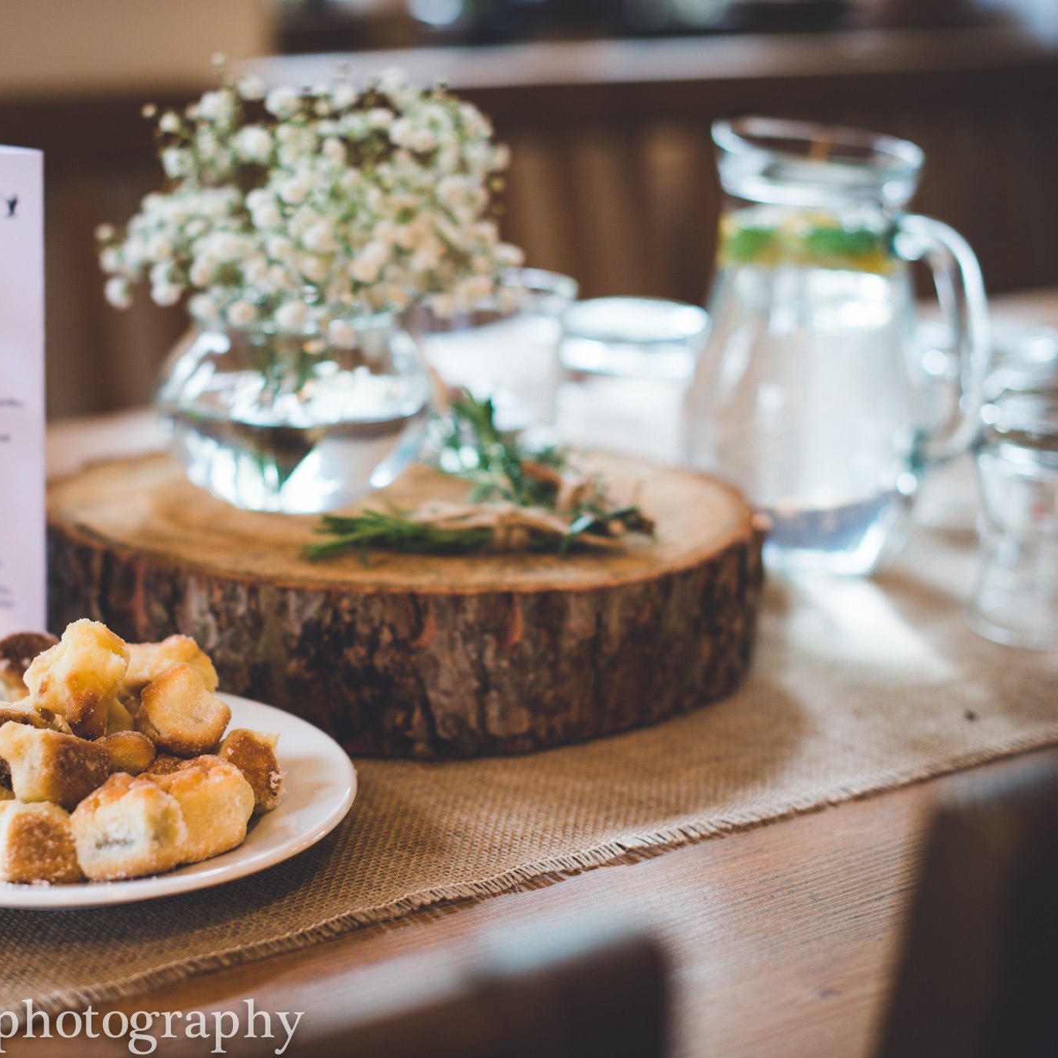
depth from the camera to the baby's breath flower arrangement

87.8 centimeters

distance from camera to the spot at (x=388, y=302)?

88.8 centimeters

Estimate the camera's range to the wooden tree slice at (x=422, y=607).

82.8 centimeters

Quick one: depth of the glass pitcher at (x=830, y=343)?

96.6 centimeters

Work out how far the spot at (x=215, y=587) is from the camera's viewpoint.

85.0 centimeters

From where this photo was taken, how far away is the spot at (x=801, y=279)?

97.1 centimeters

